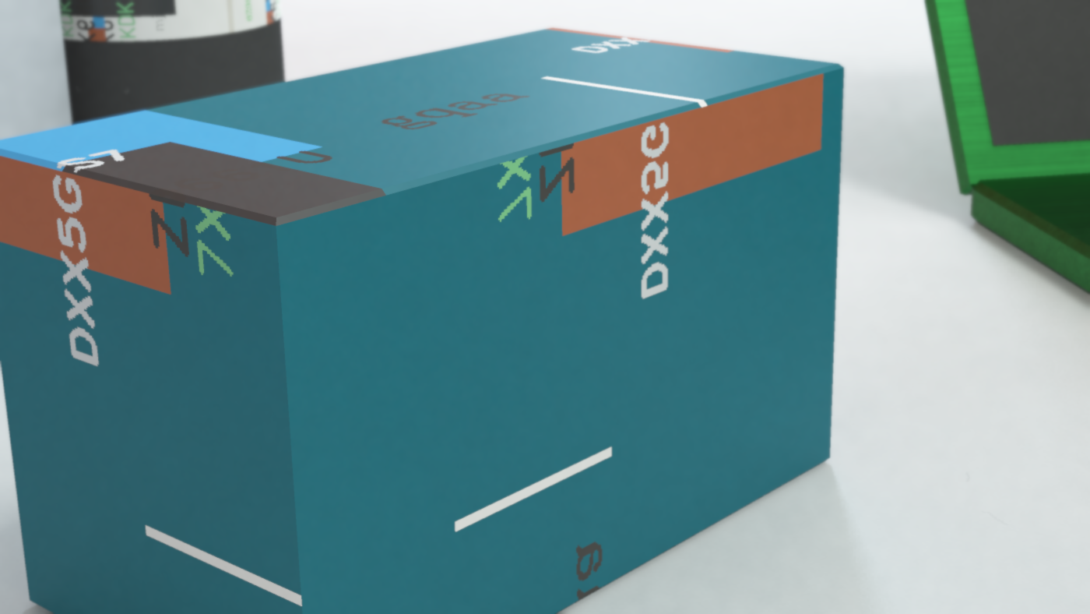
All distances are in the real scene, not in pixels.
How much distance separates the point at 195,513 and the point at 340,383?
3.3 centimetres

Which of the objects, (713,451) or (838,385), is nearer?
(713,451)

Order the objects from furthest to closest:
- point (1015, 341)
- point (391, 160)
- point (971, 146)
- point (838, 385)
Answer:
point (971, 146) > point (1015, 341) > point (838, 385) > point (391, 160)

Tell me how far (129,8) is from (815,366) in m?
0.329

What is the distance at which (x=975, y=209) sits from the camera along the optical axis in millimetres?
495

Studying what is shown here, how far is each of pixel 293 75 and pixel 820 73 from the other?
45.2 centimetres

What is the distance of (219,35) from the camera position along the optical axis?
23.19 inches

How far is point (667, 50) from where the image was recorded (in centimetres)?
33.1

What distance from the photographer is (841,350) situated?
40.0cm

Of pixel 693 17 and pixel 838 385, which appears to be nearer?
pixel 838 385

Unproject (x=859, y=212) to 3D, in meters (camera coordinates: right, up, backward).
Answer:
(0.092, 0.028, -0.512)

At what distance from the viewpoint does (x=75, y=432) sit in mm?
266

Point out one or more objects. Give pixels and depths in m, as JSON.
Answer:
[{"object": "box", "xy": [418, 327], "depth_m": 0.244}]

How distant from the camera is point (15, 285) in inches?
10.52

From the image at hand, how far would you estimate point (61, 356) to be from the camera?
26.3 centimetres

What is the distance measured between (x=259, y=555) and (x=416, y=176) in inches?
2.23

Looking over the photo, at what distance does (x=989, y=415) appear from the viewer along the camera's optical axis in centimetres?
36.1

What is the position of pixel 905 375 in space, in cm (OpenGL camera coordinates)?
(7.9, -1.5, -38.4)
